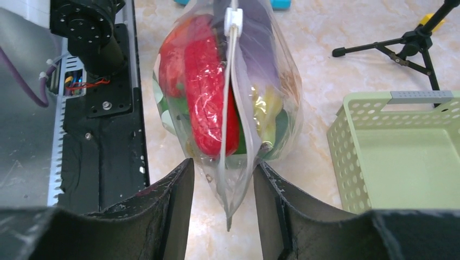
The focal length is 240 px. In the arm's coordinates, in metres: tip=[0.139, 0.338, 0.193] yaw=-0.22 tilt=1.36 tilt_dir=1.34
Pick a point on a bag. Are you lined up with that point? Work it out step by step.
Bag: at (227, 83)
Spot straight below the gripper: (223, 163)
Offset right in the image: about 0.001 m
Offset up in the image: about 0.034 m
Image right, in the arm's axes = (cos(yaw), sin(yaw)) = (cos(-0.22), sin(-0.22)) = (0.976, -0.218)
Image up, in the arm's axes = (-sin(yaw), cos(yaw)) = (0.218, 0.976)
Move = offset right * image right + offset up * image up = 0.001 * (0.976, -0.218) + 0.034 * (0.218, 0.976) = (0.008, 0.033) m
Goal = tip + move = (0.139, 0.338) + (0.008, 0.033) = (0.147, 0.371) m
Distance to move = sqrt(0.008^2 + 0.033^2) = 0.034 m
Lined up (within 0.02 m)? 0.034 >= 0.02, so no
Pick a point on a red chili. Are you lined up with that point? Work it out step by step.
Red chili: at (205, 67)
Spot straight below the gripper: (223, 163)
Offset right in the image: about -0.013 m
Offset up in the image: about 0.052 m
Image right, in the arm's axes = (cos(yaw), sin(yaw)) = (cos(-0.22), sin(-0.22)) = (0.976, -0.218)
Image up, in the arm's axes = (-sin(yaw), cos(yaw)) = (0.218, 0.976)
Move = offset right * image right + offset up * image up = -0.013 * (0.976, -0.218) + 0.052 * (0.218, 0.976) = (-0.001, 0.054) m
Goal = tip + move = (0.139, 0.338) + (-0.001, 0.054) = (0.138, 0.392) m
Distance to move = sqrt((-0.001)^2 + 0.054^2) = 0.054 m
Lined up (within 0.02 m)? 0.054 >= 0.02, so no
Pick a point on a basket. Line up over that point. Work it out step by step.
Basket: at (395, 147)
Spot straight below the gripper: (223, 163)
Offset right in the image: about 0.261 m
Offset up in the image: about 0.090 m
Image right, in the arm's axes = (cos(yaw), sin(yaw)) = (cos(-0.22), sin(-0.22)) = (0.976, -0.218)
Image up, in the arm's axes = (-sin(yaw), cos(yaw)) = (0.218, 0.976)
Move = offset right * image right + offset up * image up = 0.261 * (0.976, -0.218) + 0.090 * (0.218, 0.976) = (0.274, 0.031) m
Goal = tip + move = (0.139, 0.338) + (0.274, 0.031) = (0.413, 0.369) m
Distance to move = sqrt(0.274^2 + 0.031^2) = 0.276 m
Lined up to begin with (within 0.02 m)? 0.276 >= 0.02, so no
